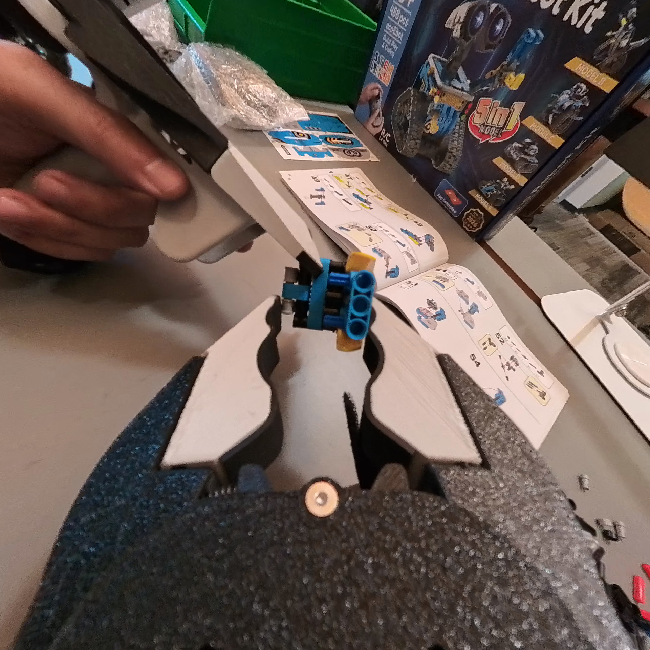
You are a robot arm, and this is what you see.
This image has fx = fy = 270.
(1) In this photo, does the surface at (502,26) lie less than 17 cm from the point the shot was taken from? Return a boolean.
Solution: False
(2) The surface at (91,16): less than 20 cm from camera? Return a boolean.
Solution: True
(3) The surface at (578,421) farther than the surface at (384,311) by? Tell me briefly.
Solution: Roughly 14 cm.
(4) Camera-to-surface at (334,503) range? Tell me briefly.
Solution: 5 cm from the camera.
(5) what depth is the surface at (621,447) at
Tell me briefly.
Solution: About 26 cm.
